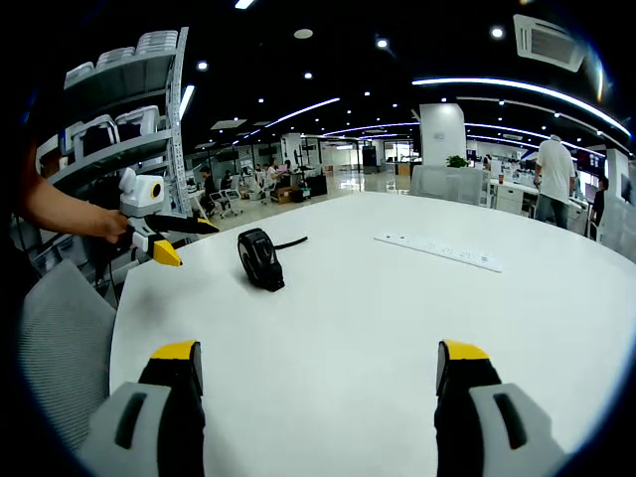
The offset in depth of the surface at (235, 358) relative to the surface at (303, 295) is -106 mm.
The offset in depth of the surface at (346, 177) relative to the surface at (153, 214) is 5179 mm.
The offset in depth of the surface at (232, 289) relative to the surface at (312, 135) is -5350 mm.
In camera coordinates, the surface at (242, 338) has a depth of 227 mm.
